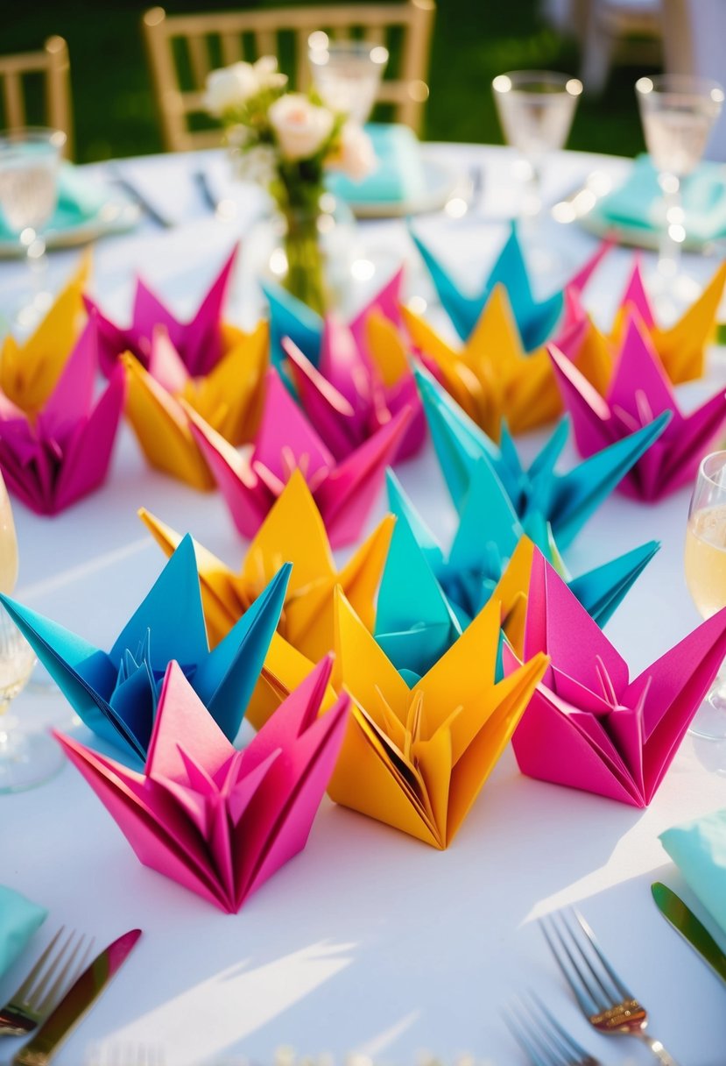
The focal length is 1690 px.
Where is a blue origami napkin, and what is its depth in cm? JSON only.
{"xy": [470, 572], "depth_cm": 100.1}
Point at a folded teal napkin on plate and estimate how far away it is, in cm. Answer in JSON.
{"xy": [389, 169], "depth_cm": 163.2}
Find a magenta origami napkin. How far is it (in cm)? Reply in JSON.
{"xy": [222, 788], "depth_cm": 83.3}
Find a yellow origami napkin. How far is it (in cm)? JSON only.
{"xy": [424, 727], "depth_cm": 87.7}
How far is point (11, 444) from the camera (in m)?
1.12
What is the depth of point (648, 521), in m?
1.12
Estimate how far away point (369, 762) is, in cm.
85.5
